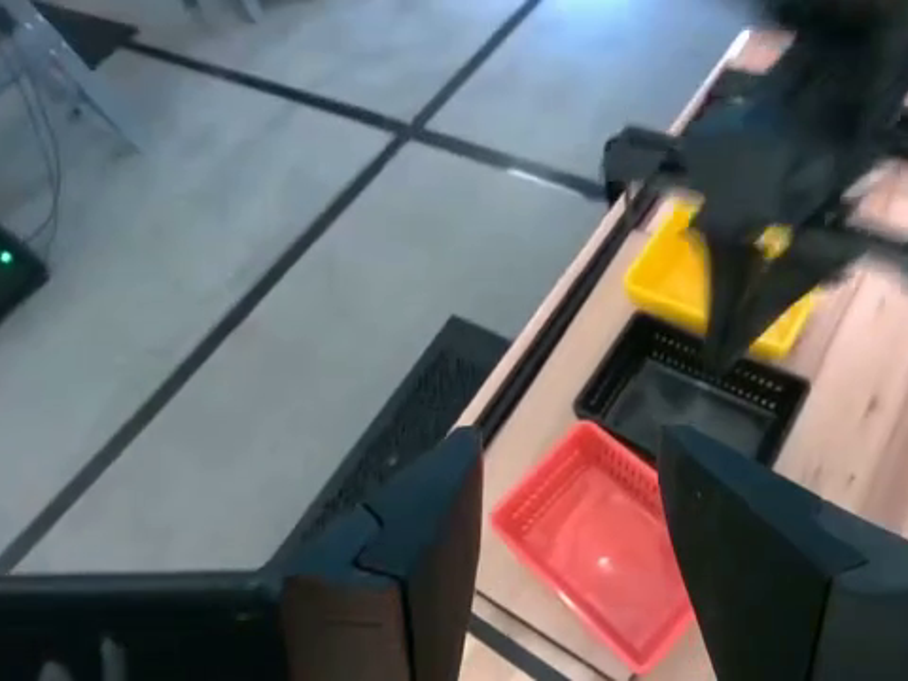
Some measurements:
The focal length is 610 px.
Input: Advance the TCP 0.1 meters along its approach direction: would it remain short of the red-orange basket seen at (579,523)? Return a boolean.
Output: True
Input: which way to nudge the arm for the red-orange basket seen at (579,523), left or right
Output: Should be right.
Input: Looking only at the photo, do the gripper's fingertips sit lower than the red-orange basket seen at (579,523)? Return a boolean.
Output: False.
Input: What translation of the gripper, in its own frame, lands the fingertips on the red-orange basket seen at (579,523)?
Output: Move the gripper 0.044 meters right, 0.257 meters down and 0.334 meters forward.
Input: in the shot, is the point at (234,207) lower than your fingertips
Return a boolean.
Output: False.
